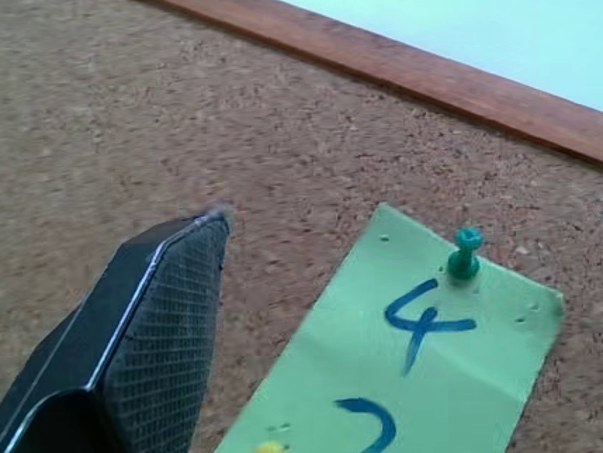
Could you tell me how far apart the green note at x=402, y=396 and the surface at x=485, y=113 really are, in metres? About 0.085 m.
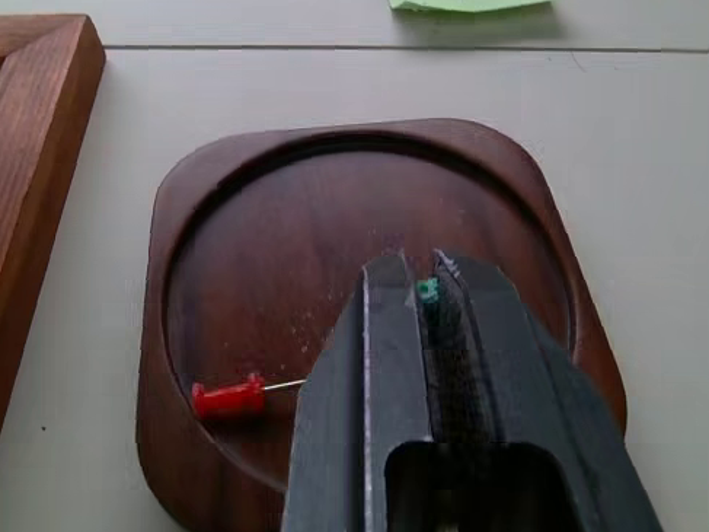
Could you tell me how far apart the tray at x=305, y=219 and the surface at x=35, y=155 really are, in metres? About 0.067 m.
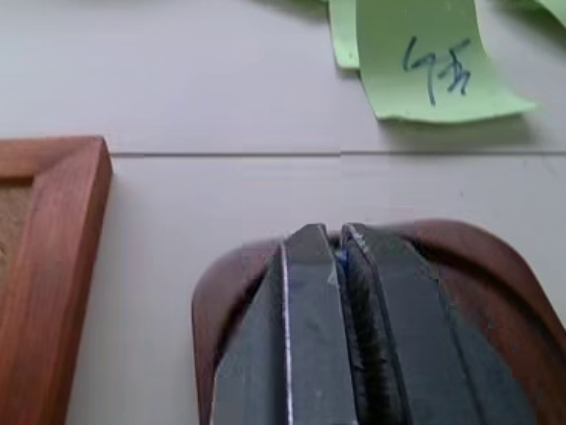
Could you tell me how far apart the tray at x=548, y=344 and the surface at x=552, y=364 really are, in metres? About 0.005 m.
